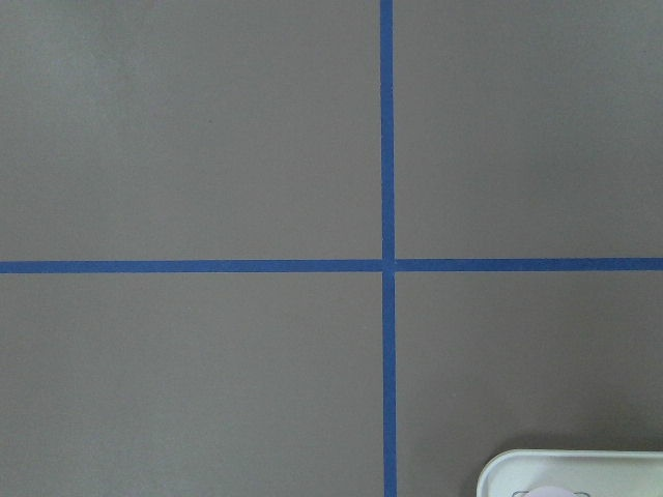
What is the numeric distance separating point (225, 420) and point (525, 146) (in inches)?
12.74

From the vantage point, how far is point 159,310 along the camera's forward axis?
39.3 cm

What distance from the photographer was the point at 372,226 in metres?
0.384

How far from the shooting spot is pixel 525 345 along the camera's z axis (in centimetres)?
37.5

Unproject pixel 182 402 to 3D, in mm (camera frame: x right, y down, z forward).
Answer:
(-121, 123, 391)

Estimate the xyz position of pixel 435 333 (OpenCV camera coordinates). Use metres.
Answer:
(0.082, 0.065, 0.379)

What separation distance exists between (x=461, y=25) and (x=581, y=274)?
0.218 metres

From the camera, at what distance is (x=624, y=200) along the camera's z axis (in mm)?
373

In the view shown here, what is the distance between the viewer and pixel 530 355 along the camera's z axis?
375mm

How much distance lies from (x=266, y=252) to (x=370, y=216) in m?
0.088

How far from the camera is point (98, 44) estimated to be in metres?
0.400

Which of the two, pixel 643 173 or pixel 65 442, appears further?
pixel 65 442

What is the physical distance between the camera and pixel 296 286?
1.269 ft

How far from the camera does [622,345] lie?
371mm

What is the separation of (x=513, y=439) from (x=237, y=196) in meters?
0.290

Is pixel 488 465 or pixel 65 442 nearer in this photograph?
pixel 488 465

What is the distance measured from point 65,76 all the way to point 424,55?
0.297m

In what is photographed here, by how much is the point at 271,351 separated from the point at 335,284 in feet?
0.244

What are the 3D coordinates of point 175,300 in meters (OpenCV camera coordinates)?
(-0.127, 0.040, 0.393)

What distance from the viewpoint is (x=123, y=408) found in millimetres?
394
